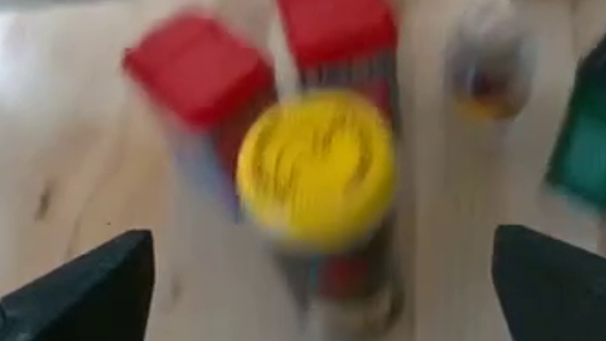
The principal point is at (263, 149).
vector from the fingertips to the yellow-lidded jar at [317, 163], camera axes (x right, y down, z forward), in mm?
(7, -15, 70)
